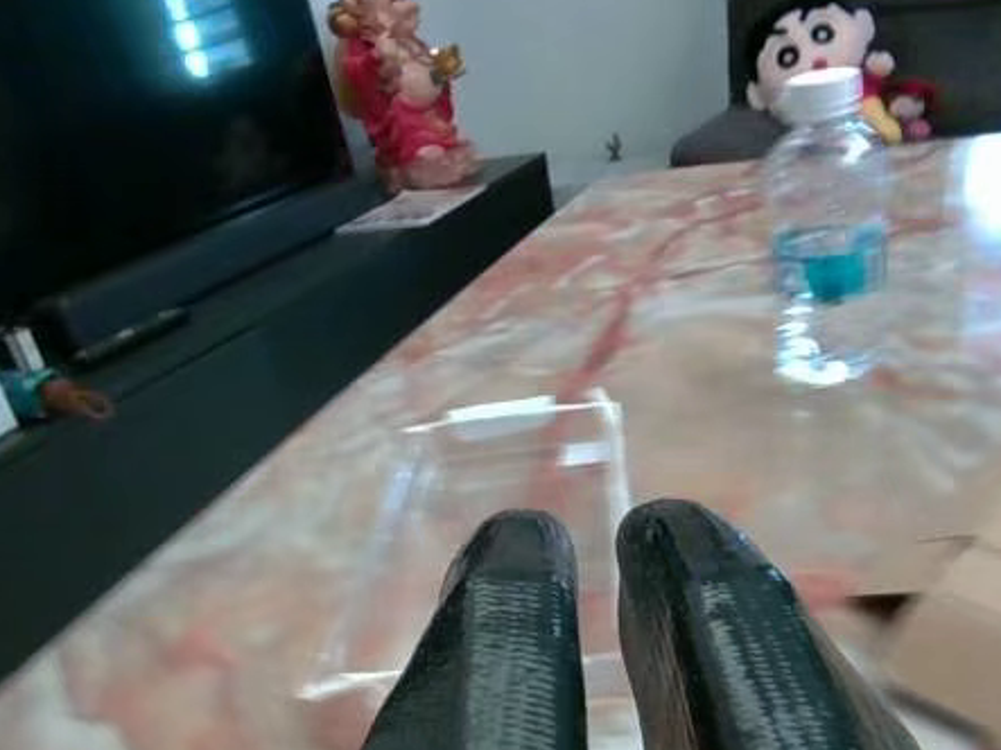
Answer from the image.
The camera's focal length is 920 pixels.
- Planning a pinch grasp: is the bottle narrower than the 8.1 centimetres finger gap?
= Yes
